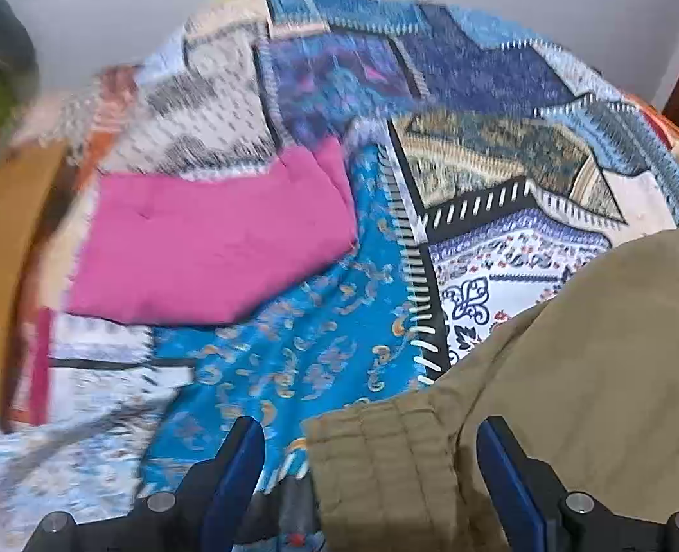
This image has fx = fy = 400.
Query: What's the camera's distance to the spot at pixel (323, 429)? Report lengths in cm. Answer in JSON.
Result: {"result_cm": 14.2}
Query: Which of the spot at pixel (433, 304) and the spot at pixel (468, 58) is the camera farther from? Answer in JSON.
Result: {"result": "spot at pixel (468, 58)"}
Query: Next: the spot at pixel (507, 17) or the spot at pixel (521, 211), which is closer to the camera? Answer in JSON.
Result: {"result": "spot at pixel (521, 211)"}
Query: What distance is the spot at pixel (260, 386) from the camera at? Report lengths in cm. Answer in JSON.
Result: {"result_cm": 22.7}
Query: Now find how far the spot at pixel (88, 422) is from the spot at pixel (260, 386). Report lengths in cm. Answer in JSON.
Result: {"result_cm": 12.1}
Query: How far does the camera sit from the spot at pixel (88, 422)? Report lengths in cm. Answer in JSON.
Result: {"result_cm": 20.6}
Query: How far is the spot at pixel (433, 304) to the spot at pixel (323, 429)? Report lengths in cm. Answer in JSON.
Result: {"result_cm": 10.5}
